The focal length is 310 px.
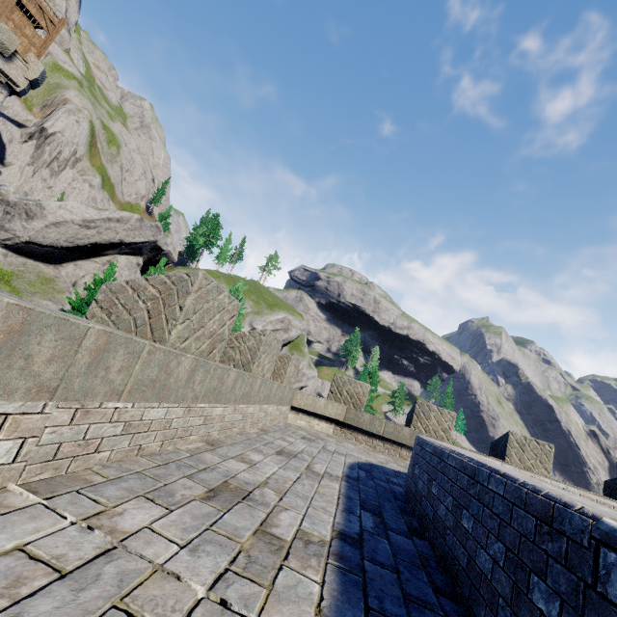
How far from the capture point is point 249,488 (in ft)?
10.5

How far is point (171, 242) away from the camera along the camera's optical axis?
44.1 m

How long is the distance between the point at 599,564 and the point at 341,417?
9664mm

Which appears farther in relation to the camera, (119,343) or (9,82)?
(9,82)

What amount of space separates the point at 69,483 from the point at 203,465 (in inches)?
56.5

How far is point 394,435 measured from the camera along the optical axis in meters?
10.3

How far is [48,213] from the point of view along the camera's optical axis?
107 ft

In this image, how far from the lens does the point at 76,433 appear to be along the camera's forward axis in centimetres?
224

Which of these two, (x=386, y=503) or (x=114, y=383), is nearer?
(x=114, y=383)

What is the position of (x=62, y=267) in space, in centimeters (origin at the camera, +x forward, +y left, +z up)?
(3541, 2827, 470)

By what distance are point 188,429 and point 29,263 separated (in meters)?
41.2

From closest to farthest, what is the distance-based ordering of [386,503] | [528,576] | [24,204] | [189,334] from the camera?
[528,576] → [189,334] → [386,503] → [24,204]

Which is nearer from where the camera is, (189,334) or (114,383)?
(114,383)

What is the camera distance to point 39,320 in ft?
5.82

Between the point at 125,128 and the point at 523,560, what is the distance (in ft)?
300

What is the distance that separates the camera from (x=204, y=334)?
4.08 m

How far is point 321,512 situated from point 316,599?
143 cm

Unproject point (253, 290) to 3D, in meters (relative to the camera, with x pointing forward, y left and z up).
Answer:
(53.22, 9.56, 3.08)

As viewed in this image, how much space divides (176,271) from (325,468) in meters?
43.4

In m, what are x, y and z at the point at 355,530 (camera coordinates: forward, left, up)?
(3.06, -0.46, -2.20)

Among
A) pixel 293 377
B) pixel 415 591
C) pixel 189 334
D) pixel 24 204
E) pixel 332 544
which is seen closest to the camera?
pixel 415 591

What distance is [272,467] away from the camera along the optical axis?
4.18 metres

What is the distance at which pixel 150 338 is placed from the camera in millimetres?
3488
